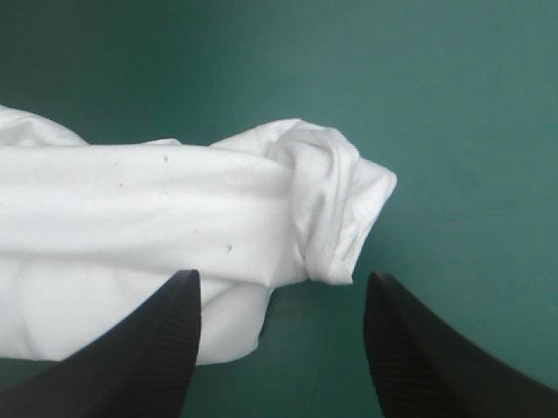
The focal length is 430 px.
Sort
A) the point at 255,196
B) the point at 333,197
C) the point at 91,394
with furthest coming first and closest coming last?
the point at 255,196 → the point at 333,197 → the point at 91,394

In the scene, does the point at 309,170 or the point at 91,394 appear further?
the point at 309,170

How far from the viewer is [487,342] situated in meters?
0.223

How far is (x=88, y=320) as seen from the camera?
0.692 ft

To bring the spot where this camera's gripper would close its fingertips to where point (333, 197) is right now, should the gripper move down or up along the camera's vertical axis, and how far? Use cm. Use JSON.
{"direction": "up", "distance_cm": 2.9}

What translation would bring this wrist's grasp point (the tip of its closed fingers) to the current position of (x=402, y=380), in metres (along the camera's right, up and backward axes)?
(0.025, -0.008, 0.031)

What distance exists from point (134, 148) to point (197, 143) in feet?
0.147

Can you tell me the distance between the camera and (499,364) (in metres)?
0.076

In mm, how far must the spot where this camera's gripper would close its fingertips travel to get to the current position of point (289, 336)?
123

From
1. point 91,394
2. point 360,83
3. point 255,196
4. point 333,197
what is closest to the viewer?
point 91,394

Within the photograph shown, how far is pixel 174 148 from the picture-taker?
0.199m

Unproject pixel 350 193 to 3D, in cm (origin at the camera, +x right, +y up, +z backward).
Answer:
(3.0, -0.2, -17.7)

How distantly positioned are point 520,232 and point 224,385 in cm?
17.7

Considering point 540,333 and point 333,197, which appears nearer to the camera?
point 333,197

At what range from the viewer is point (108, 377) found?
6.9 centimetres

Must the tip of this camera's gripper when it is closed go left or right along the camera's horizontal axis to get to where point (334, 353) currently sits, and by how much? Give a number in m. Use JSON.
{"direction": "right", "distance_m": 0.029}

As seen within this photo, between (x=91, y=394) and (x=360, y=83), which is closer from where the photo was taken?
(x=91, y=394)

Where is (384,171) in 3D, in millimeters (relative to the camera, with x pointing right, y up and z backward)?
(46, 8, -185)

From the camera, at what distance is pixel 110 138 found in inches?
9.85

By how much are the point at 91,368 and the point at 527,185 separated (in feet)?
0.726

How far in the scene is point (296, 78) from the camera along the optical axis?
0.239 m

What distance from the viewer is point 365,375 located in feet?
0.756

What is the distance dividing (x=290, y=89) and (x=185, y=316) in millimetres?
163

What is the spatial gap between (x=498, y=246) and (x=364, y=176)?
9.6 centimetres

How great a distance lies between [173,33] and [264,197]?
0.121 meters

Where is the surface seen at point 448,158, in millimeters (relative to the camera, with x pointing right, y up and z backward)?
(90, 16, -228)

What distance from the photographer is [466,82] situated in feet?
0.748
